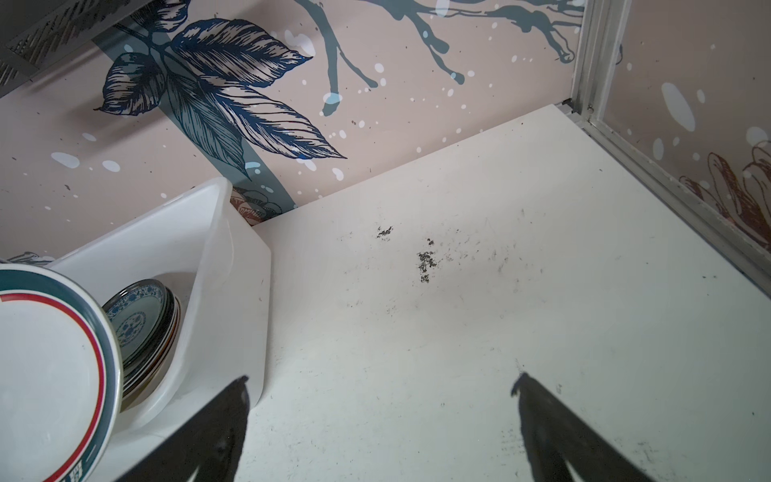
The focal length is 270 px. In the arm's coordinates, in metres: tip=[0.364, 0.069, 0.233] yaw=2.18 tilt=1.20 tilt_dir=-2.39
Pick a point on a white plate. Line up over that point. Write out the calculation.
White plate: pixel (78, 382)
Going straight down, the gripper lands at: (466, 448)
Error right in the picture ≈ -0.267 m
Error up in the picture ≈ 0.036 m
Picture right, in the arm's axes = (cos(yaw), sin(yaw)) = (cos(2.18), sin(2.18)) = (-0.572, 0.820)
Picture up, in the arm's axes = (-sin(yaw), cos(yaw)) = (-0.820, -0.572)
Move = error right × picture right + error up × picture up = -0.267 × (-0.572, 0.820) + 0.036 × (-0.820, -0.572) = (0.123, -0.240) m
Target = tip + move = (0.364, 0.069) + (0.123, -0.240) = (0.487, -0.171) m
Distance to move = √(0.123² + (-0.240)²) = 0.270 m
Lined up before moving (within 0.02 m)? 0.270 ≥ 0.02, so no
